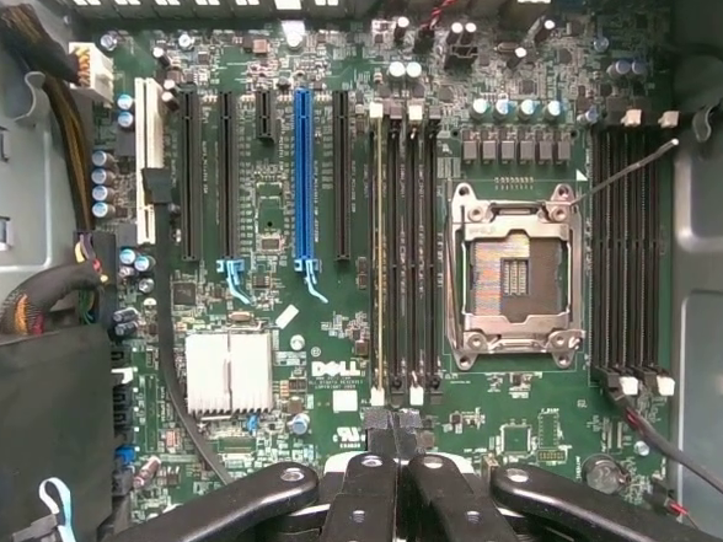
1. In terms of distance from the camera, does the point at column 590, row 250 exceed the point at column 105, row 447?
yes
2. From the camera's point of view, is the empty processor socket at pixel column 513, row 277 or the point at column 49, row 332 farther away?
empty processor socket at pixel column 513, row 277
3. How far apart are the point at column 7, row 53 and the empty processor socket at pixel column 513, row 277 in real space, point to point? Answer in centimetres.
26.6
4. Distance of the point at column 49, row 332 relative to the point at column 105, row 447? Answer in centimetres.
7.1
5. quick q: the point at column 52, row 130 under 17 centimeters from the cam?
no
